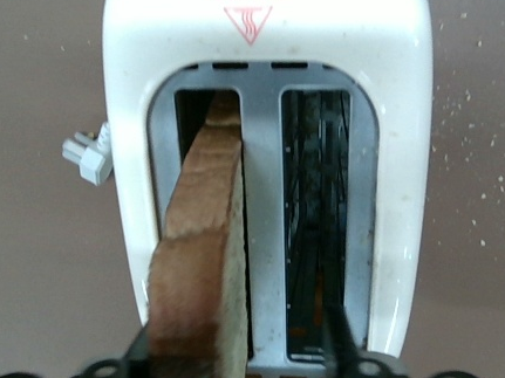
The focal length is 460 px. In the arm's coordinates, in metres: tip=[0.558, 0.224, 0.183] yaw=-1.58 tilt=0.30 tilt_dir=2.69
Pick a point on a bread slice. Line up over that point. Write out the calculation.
Bread slice: pixel (202, 256)
Going straight down, the gripper lands at: (249, 327)
Offset right in the image ≈ -0.006 m
Offset up in the image ≈ 0.047 m
Image right, in the arm's axes = (cos(yaw), sin(yaw)) = (cos(-1.58), sin(-1.58)) = (-0.009, -1.000)
Image up, in the arm's axes = (-sin(yaw), cos(yaw)) = (1.000, -0.009)
Move = offset right × image right + offset up × image up = -0.006 × (-0.009, -1.000) + 0.047 × (1.000, -0.009) = (0.047, 0.006) m
New position = tip + move = (0.558, 0.224) + (0.047, 0.006) = (0.605, 0.230) m
Distance to move = √(0.047² + 0.006²) = 0.047 m
Lined up before the move (within 0.02 m)? 0.047 ≥ 0.02, so no
